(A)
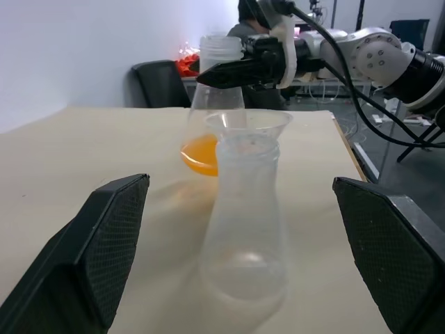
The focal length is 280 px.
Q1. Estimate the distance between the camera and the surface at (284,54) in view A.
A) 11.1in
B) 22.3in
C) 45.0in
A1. A) 11.1in

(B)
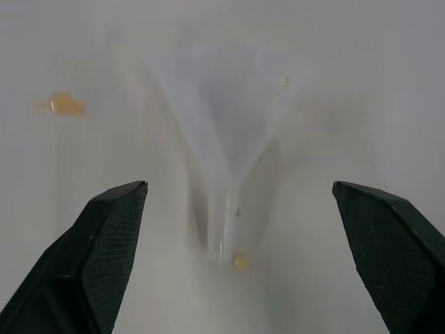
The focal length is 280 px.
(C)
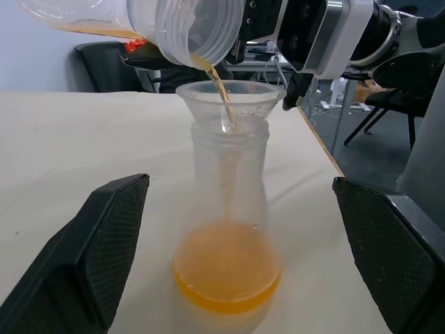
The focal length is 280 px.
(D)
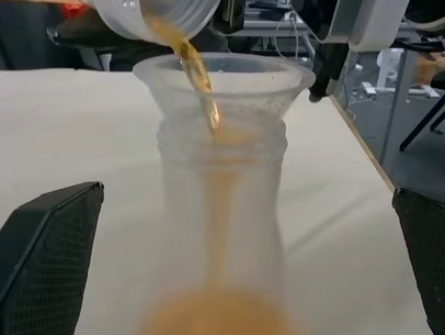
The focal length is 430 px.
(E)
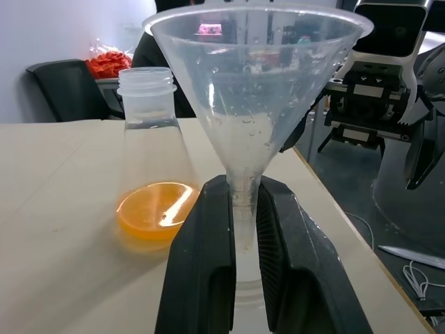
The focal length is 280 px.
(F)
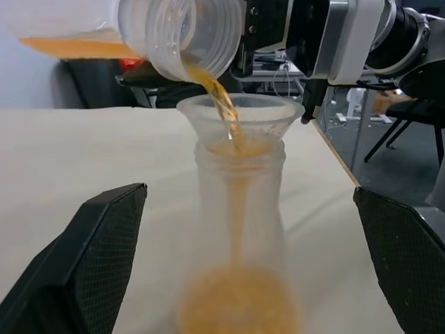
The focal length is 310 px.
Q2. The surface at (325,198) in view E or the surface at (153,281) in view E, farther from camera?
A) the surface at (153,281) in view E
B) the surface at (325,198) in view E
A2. B) the surface at (325,198) in view E

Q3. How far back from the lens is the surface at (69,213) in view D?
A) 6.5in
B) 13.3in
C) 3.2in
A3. C) 3.2in

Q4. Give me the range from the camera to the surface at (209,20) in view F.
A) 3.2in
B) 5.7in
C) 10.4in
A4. B) 5.7in

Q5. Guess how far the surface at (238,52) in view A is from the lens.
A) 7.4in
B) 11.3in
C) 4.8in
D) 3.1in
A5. B) 11.3in

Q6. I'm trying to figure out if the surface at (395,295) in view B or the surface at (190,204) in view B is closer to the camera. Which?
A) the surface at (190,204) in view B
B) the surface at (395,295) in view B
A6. B) the surface at (395,295) in view B

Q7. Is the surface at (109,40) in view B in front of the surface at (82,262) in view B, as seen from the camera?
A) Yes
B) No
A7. B) No

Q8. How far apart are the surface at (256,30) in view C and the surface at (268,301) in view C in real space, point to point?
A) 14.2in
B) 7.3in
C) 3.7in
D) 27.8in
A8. B) 7.3in

